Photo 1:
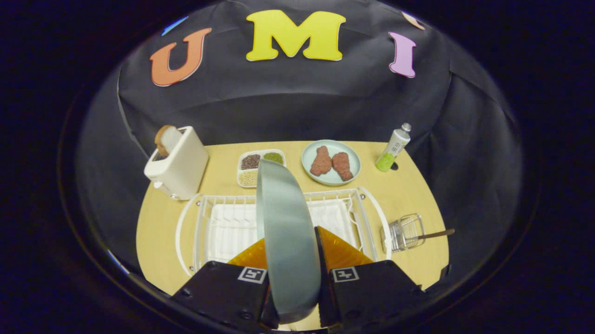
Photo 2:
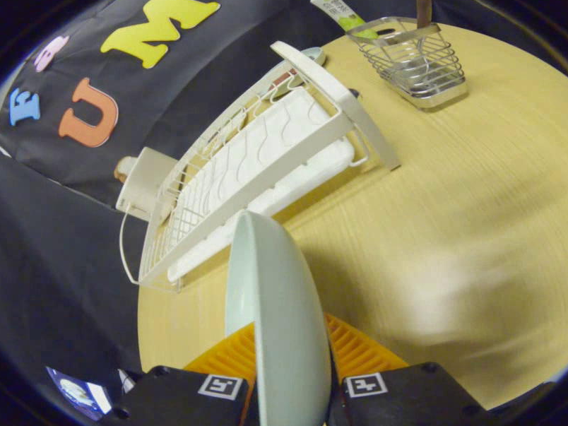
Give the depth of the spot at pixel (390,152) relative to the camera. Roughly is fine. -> 17cm.
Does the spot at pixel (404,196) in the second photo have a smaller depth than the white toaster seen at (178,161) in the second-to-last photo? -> Yep.
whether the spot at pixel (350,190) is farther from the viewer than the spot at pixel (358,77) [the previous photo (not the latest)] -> Nope.
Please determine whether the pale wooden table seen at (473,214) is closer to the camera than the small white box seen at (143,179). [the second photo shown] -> Yep.
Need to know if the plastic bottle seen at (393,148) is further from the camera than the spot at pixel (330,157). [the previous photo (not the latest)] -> Nope.
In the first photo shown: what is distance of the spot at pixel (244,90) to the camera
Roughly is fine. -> 47cm.
